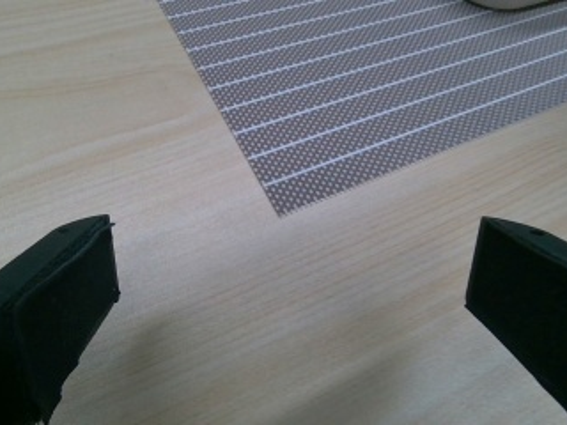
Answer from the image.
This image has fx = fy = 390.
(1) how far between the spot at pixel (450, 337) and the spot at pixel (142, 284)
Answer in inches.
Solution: 4
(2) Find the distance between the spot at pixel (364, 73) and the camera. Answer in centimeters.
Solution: 17
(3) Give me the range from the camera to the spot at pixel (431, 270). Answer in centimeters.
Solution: 13
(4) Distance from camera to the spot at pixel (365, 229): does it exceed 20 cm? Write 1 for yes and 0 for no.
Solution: 0
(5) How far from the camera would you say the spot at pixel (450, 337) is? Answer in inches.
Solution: 5
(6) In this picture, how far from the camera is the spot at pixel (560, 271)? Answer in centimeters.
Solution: 7
